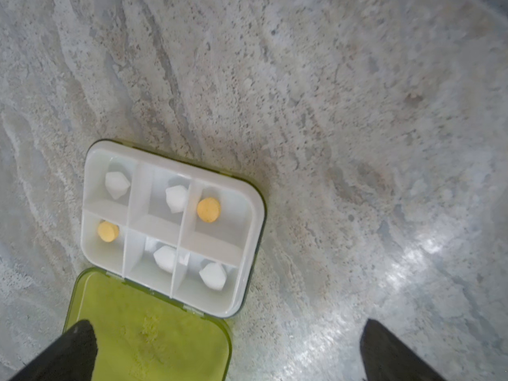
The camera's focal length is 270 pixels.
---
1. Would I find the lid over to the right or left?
left
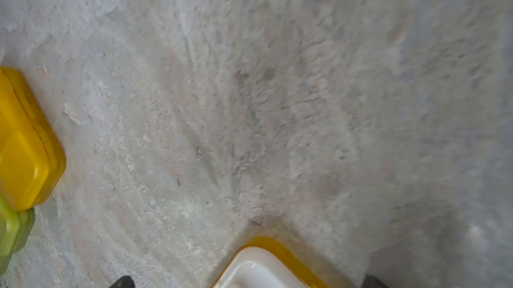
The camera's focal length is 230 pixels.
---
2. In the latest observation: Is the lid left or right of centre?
left
